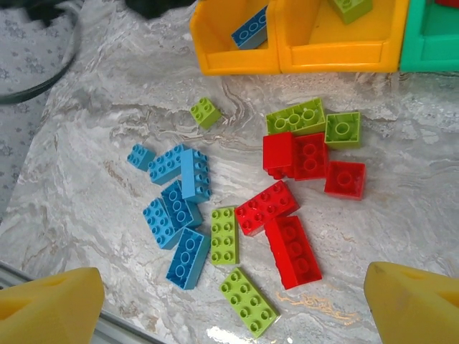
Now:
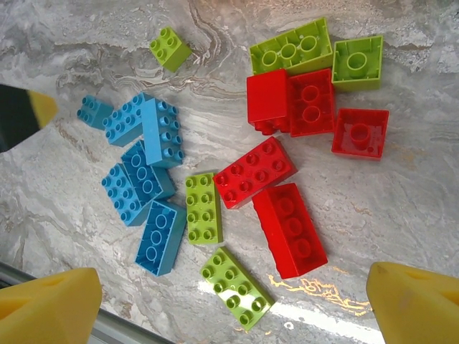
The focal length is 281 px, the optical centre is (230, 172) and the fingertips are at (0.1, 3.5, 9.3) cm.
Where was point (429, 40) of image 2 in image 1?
[395, 116]
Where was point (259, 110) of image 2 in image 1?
[271, 160]
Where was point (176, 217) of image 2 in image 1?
[202, 241]
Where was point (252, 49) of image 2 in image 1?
[267, 116]
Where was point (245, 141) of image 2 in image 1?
[260, 184]
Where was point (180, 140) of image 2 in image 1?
[209, 181]
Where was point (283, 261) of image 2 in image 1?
[287, 275]
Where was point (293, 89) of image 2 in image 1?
[297, 146]
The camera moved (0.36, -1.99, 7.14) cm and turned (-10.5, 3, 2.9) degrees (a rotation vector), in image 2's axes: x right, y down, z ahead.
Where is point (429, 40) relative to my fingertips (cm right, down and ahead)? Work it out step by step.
In image 1: (395, 116)
Lens distortion: small
Without the rotation = (395, 116) rotated by (10.5, -3, -2.9) degrees = (380, 54)
Shift in x = 380 - 429 = -49 px
Pixels from centre = 380 - 230 = 150 px
Depth = (focal length * move right - pixels from centre * move ahead) / shift = (281 * 0.36 - 150 * 7.14) / (-49) = (101.16 - 1071) / (-49) = -969.84 / (-49) = 19.8 cm
Right of the camera: about 14.2 cm
Down from the camera: about -9.4 cm
From the fingertips = (right, down, depth) - fingertips = (14.2, -9.4, 19.8) - (0.1, 3.5, 9.3) = (14.1, -12.9, 10.5) cm
Would the fingertips close on that exact spot? no
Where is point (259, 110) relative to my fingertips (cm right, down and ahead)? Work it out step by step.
In image 1: (271, 160)
Lens distortion: small
Without the rotation = (271, 160) rotated by (10.5, -3, -2.9) degrees = (255, 106)
Shift in x = 255 - 259 = -4 px, too small to triangulate
Estimated depth: about 21.7 cm
Right of the camera = (x - centre x) * depth / focal length = (259 - 230) * 21.7 / 281 = 2.2 cm
Down from the camera = (y - centre y) * depth / focal length = (110 - 172) * 21.7 / 281 = -4.8 cm
From the fingertips = (right, down, depth) - fingertips = (2.2, -4.8, 21.7) - (0.1, 3.5, 9.3) = (2.1, -8.3, 12.4) cm
Would the fingertips close on that exact spot? no
